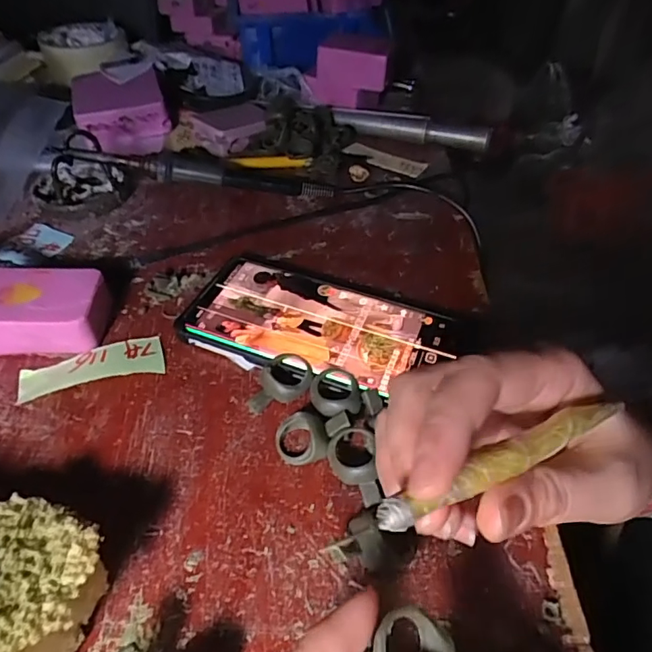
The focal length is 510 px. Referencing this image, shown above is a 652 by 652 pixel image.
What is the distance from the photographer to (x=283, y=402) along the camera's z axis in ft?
0.874

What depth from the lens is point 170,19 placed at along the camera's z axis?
58.3 centimetres

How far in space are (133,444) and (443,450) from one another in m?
0.167

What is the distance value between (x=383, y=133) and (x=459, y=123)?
215.9 centimetres

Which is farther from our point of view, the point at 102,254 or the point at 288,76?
the point at 288,76

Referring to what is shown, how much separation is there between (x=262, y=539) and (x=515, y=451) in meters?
0.118

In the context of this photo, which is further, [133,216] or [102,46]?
[102,46]

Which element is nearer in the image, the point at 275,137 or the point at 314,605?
the point at 314,605

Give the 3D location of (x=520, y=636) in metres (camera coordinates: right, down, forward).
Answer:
(0.075, 0.119, 0.195)

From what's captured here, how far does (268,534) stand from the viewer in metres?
0.220

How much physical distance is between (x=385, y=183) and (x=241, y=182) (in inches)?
4.79

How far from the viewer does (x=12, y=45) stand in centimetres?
53.1

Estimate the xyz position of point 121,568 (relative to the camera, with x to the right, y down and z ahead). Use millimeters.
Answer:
(-84, 100, 209)

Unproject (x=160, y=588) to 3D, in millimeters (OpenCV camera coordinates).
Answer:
(-66, 105, 203)

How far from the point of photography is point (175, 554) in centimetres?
21.3

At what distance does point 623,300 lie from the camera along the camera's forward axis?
5.237 ft

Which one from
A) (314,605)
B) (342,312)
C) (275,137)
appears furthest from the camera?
(275,137)

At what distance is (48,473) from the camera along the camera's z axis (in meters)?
0.236

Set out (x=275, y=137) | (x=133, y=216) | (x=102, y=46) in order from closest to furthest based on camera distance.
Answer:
(x=133, y=216) → (x=275, y=137) → (x=102, y=46)

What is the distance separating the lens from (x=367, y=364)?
27.7 cm

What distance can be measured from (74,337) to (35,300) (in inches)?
1.19

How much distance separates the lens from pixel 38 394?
0.261 m

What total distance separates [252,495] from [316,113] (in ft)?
1.262
